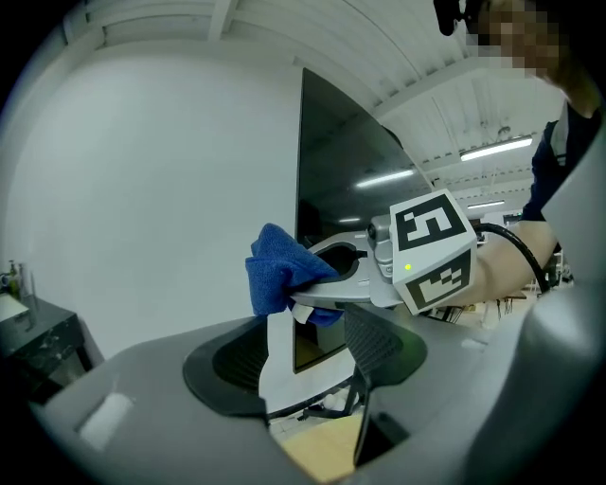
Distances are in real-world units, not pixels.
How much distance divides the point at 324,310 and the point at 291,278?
65 mm

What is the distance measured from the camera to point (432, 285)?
0.08 m

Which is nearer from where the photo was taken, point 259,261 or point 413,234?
point 413,234

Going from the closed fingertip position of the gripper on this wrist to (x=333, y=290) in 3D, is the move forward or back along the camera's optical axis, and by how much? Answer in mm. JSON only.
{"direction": "forward", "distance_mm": 32}

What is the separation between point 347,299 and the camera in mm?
129

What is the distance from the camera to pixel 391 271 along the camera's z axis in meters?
0.11

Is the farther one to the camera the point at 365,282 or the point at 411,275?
the point at 365,282

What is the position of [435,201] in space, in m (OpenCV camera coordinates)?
(0.116, -0.034, 0.101)

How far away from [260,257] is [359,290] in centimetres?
10.2

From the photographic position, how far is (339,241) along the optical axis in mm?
190

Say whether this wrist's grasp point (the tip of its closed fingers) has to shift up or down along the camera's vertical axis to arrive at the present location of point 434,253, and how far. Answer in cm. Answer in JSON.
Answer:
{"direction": "up", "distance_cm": 4.4}

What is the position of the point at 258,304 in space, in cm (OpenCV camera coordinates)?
(-5.1, 7.2, 14.5)

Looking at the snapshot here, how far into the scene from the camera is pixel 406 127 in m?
1.49

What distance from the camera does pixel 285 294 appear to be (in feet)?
0.52

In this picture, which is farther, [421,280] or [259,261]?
[259,261]

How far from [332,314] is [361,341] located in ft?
0.28

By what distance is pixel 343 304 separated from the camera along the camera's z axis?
0.14 meters

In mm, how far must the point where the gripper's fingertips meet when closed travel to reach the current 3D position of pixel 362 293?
47

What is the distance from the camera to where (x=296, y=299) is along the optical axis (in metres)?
0.16

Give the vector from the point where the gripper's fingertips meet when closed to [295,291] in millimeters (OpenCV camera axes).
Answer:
(-19, 8, 51)

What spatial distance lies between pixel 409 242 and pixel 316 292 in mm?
102

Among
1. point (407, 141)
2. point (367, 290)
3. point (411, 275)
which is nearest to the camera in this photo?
point (411, 275)

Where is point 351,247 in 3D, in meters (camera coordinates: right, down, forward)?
(0.058, 0.011, 0.174)

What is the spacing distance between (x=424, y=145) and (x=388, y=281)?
3.01 meters

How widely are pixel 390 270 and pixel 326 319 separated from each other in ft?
0.35

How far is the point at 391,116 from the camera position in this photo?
1.23 m

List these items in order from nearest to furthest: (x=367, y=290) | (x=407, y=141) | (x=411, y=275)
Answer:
(x=411, y=275), (x=367, y=290), (x=407, y=141)
